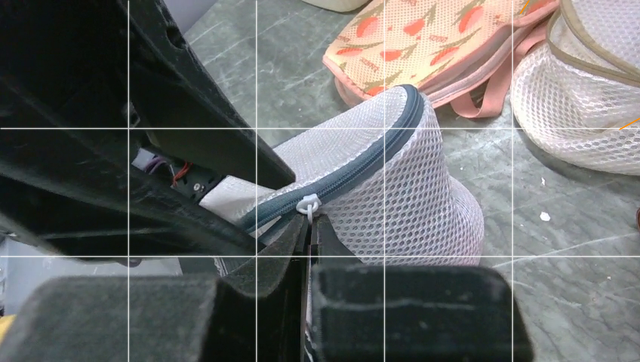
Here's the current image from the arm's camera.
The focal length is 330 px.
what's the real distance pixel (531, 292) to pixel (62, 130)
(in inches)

~11.5 inches

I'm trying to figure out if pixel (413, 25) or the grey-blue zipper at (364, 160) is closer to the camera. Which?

the grey-blue zipper at (364, 160)

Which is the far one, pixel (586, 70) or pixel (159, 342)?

pixel (586, 70)

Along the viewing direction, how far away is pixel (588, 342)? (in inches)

~8.7 inches

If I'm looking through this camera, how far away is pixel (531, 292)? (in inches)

~9.6 inches

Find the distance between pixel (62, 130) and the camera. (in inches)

~3.5 inches

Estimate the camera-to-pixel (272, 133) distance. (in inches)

~16.6 inches

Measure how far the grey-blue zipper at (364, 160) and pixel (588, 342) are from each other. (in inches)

~8.5 inches

